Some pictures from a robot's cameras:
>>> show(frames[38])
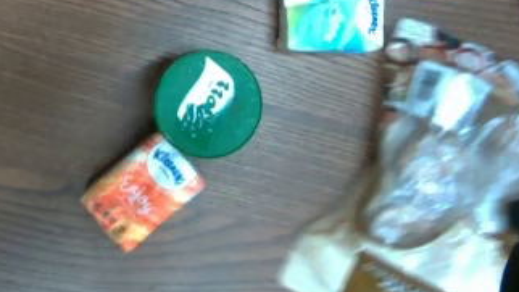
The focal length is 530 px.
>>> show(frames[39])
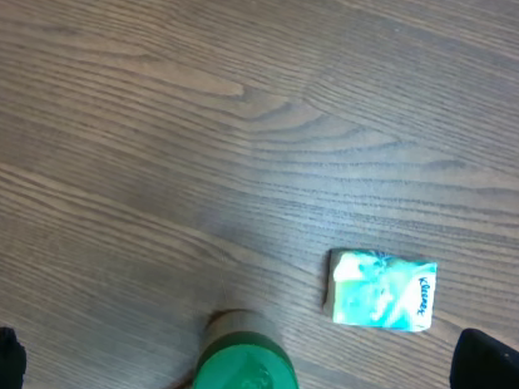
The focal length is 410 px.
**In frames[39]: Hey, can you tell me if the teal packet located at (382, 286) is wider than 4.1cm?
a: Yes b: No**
a: Yes

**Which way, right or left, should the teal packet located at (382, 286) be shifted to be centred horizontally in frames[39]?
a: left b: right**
a: left

